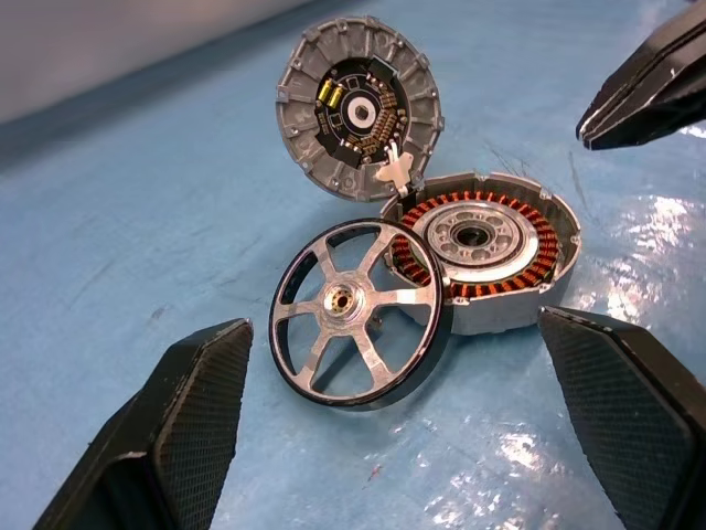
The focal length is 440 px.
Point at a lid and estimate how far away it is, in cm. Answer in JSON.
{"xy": [359, 109], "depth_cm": 22.1}
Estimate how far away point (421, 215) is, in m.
0.225
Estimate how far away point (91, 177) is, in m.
0.356
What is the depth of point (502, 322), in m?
0.184
